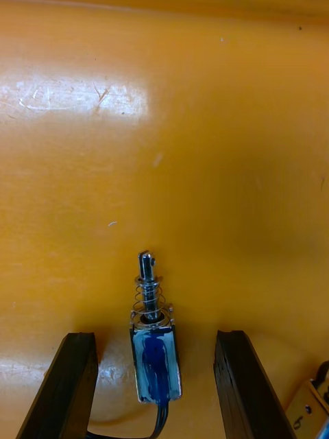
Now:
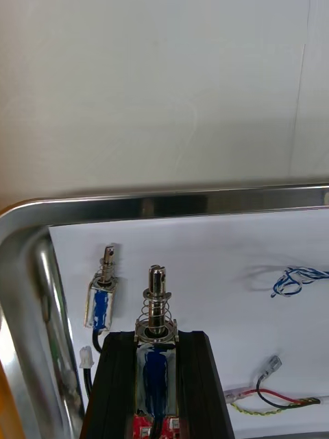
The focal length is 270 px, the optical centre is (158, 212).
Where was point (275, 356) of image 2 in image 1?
out of view
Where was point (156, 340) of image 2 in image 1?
moved
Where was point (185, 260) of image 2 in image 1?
out of view
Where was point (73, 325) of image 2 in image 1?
out of view
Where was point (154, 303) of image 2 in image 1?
moved
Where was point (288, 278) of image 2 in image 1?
out of view
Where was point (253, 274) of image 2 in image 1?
out of view
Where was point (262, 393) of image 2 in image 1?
out of view
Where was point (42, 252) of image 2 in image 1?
out of view
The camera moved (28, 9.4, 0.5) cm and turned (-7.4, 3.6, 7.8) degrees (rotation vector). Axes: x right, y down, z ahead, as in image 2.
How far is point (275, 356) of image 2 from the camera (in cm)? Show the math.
Same point in image 1: out of view, so can't triangulate
Depth by eye ~ 19.9 cm
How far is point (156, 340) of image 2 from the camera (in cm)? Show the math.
Same point in image 1: it moved, so can't triangulate
Depth by eye ~ 9.3 cm
